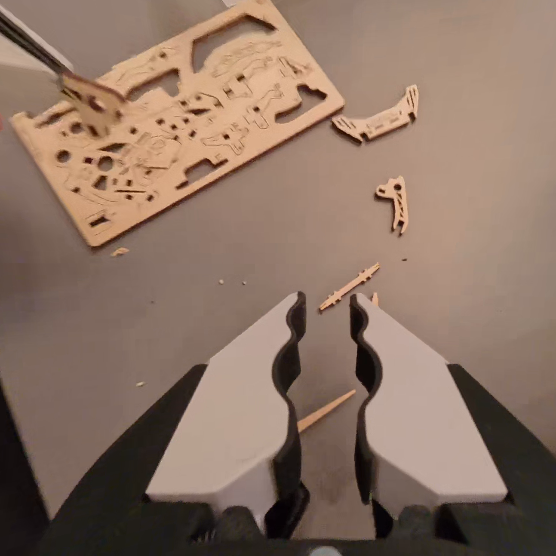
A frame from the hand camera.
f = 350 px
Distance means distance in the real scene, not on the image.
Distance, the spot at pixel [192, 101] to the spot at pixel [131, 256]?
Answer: 9.8 cm.
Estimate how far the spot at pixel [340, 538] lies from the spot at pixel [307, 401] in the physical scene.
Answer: 7.0 cm.
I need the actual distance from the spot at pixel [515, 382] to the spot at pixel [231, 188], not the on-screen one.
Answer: 19.5 cm.
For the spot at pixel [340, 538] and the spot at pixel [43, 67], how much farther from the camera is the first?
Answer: 3.4 cm.
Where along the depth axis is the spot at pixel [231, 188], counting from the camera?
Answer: 21.7 cm.
